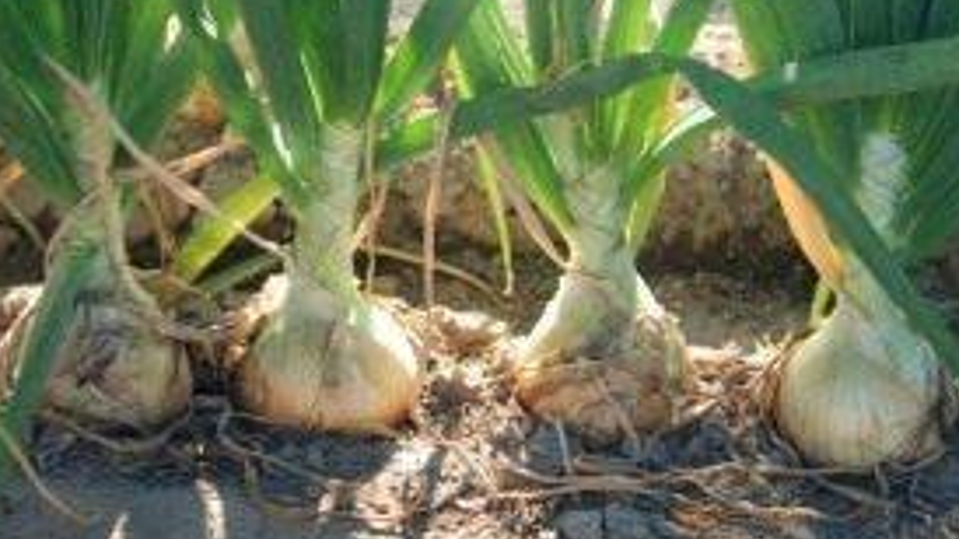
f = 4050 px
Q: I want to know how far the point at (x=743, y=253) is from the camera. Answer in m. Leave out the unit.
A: 2.08
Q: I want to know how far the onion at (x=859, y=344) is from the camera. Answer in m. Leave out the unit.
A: 1.72
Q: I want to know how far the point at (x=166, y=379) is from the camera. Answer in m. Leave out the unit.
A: 1.73
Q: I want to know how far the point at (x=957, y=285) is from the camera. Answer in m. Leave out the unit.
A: 2.05
